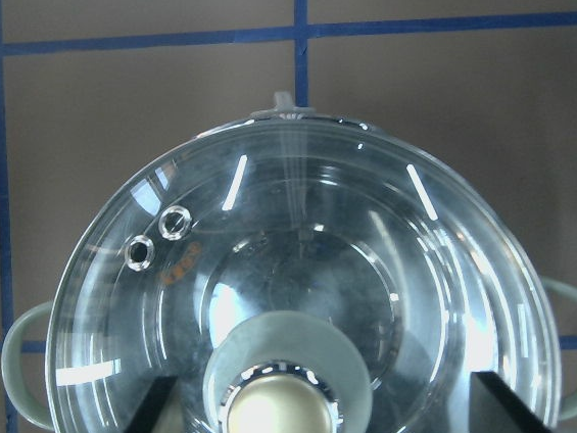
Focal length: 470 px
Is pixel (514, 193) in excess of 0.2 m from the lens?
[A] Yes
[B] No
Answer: [A]
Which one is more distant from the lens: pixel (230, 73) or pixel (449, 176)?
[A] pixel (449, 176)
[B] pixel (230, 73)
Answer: [B]
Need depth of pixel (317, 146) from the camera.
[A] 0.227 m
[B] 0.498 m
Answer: [A]
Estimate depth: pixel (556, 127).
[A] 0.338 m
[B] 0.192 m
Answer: [A]
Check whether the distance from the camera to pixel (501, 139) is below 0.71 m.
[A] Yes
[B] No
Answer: [A]
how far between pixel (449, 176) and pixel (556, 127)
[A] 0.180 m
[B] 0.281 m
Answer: [A]
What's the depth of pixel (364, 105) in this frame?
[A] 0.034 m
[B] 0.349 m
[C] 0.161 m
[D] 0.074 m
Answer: [B]
